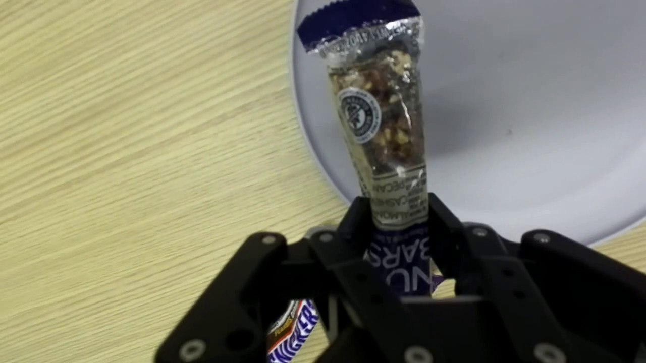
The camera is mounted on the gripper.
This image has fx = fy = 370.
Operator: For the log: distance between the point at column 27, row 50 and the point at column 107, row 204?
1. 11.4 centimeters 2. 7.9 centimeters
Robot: 1
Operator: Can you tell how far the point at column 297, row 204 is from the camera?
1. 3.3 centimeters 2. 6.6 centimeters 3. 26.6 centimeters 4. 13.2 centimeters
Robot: 3
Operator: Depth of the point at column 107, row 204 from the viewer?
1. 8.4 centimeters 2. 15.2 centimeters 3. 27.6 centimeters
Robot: 3
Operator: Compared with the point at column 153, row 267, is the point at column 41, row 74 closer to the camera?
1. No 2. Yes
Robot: 2
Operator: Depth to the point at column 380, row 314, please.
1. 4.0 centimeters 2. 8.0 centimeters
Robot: 2
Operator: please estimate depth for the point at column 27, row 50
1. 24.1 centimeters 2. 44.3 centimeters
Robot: 1
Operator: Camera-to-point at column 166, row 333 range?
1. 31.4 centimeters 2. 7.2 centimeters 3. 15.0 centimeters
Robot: 1
